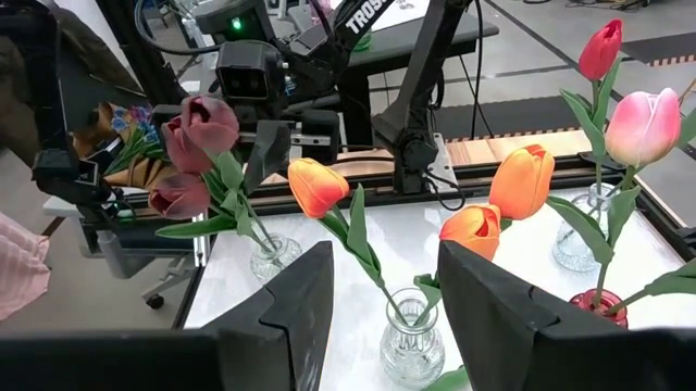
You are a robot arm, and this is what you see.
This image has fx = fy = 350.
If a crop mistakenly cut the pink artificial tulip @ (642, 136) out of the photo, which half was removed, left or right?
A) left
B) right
B) right
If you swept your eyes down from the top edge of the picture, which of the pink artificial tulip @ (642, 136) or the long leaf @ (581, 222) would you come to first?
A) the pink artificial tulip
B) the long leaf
A) the pink artificial tulip
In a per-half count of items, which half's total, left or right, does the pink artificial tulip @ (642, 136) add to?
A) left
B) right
B) right
